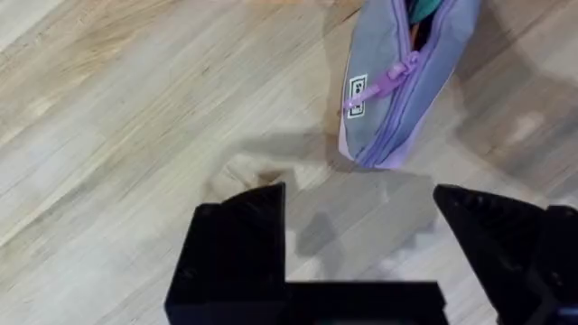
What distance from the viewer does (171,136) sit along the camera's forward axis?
37.3 centimetres

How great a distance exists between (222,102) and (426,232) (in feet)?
0.871

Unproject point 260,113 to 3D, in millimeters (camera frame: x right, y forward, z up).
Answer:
(-29, 368, 59)

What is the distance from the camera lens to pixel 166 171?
37.2 centimetres

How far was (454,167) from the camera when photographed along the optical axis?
354mm

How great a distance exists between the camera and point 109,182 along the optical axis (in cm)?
37.6

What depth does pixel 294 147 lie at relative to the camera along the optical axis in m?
0.364

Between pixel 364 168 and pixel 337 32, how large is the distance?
0.502 feet

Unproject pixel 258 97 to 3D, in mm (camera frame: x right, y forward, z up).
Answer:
(-31, 368, 77)

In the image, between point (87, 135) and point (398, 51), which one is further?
point (87, 135)

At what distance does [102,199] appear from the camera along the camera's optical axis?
1.233 ft

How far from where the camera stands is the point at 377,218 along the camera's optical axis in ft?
1.173

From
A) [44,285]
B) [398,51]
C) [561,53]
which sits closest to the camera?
[398,51]

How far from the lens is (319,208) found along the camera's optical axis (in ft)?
1.186

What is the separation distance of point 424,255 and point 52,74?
467 mm

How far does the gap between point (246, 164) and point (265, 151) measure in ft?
0.086

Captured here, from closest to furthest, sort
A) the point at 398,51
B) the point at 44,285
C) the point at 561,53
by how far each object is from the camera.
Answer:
the point at 398,51 < the point at 561,53 < the point at 44,285

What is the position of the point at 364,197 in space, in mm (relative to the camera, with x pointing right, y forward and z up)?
(85, 359, -34)

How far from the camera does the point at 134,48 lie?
378 millimetres

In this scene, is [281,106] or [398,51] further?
[281,106]

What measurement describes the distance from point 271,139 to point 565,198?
31.8cm

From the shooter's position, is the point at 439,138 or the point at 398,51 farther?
the point at 439,138

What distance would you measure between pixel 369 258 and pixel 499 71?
24.5cm
